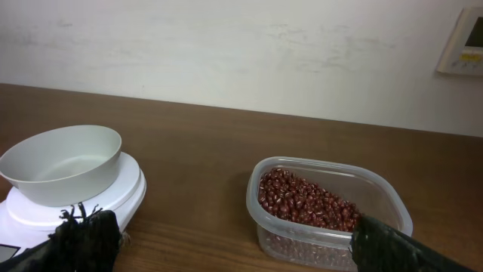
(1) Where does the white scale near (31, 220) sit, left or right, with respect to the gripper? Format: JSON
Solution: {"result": "left"}
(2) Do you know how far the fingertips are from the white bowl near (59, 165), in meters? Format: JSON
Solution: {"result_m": 0.330}
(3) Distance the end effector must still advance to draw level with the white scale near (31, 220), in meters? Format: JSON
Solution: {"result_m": 0.120}
